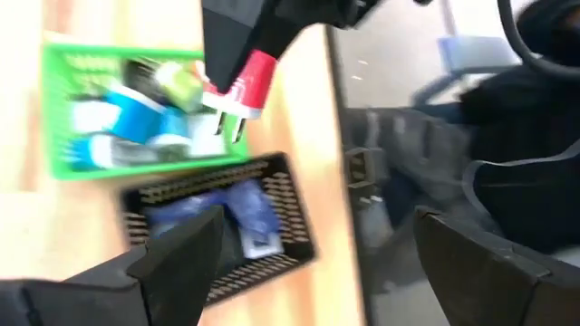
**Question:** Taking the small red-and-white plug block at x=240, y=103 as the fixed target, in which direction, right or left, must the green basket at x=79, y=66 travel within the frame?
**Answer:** right

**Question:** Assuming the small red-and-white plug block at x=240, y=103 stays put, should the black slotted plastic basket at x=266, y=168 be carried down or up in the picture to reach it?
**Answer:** up

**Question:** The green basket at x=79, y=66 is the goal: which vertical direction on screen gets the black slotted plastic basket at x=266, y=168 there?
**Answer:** up

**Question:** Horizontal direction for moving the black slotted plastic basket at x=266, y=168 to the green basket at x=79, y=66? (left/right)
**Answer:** left

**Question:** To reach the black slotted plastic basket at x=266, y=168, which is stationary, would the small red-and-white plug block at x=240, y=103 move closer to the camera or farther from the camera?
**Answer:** farther

